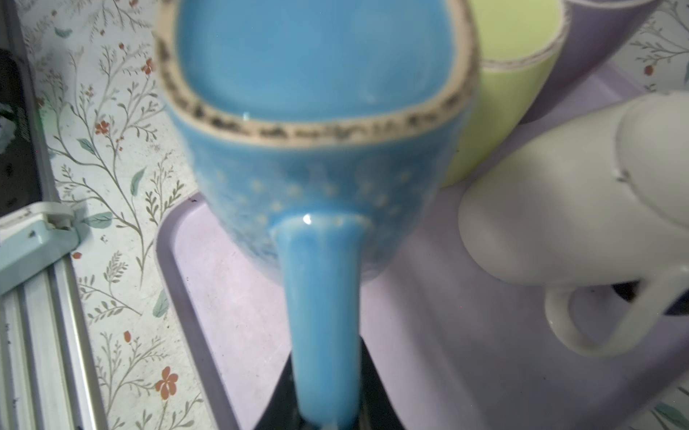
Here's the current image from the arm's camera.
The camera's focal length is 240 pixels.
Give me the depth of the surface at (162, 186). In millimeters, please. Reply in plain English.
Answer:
The range from the camera to the surface at (162, 186) is 214 millimeters.
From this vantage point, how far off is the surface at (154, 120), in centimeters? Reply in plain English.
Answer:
From where the picture was taken, the surface at (154, 120) is about 23.1 centimeters away.
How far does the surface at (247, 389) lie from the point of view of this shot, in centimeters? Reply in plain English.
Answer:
Seen from the camera, the surface at (247, 389) lies at a depth of 17.2 centimeters.
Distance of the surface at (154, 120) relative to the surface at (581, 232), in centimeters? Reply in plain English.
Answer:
The distance of the surface at (581, 232) from the surface at (154, 120) is about 32.5 centimeters.
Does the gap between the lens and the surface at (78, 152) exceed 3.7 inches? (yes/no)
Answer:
yes
